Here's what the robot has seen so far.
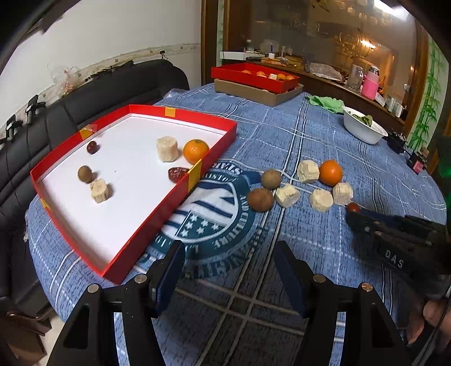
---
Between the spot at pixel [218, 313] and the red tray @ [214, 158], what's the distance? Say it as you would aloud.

one hundred seventy-two millimetres

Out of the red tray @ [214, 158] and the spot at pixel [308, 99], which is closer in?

the red tray @ [214, 158]

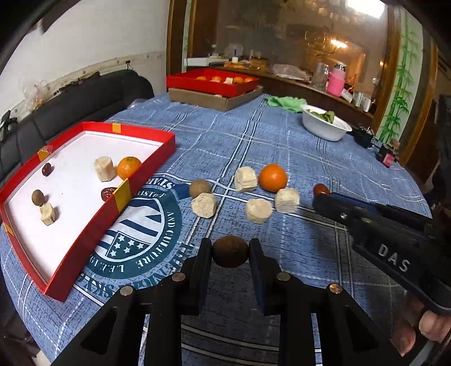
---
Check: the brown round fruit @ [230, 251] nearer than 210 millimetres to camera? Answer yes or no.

yes

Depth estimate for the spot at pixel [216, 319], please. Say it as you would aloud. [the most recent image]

one hundred seven millimetres

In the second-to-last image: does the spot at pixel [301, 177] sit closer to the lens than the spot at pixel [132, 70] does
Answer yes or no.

yes

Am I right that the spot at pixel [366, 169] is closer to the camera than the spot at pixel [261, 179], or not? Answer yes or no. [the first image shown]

no

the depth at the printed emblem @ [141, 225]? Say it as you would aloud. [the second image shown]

one hundred fifty-five millimetres

